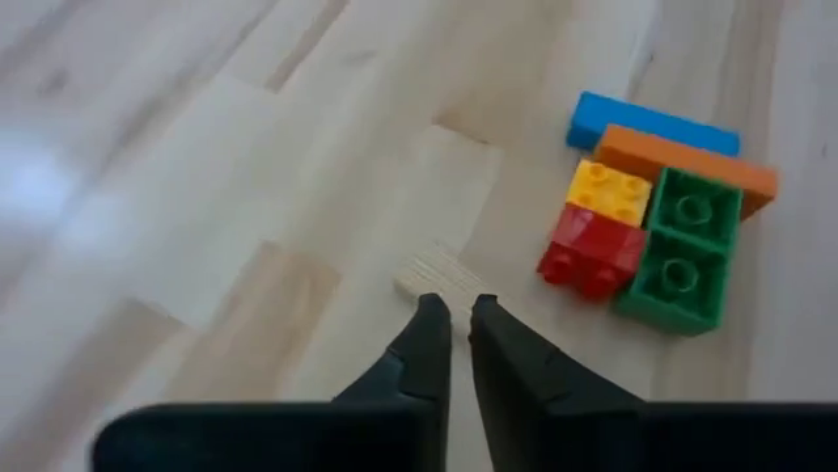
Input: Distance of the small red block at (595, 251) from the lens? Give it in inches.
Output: Roughly 6.2 inches
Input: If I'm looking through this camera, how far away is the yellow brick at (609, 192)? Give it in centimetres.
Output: Roughly 18.0 centimetres
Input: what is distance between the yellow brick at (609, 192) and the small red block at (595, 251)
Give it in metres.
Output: Roughly 0.036 metres
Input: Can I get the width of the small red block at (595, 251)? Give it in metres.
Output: Roughly 0.031 metres
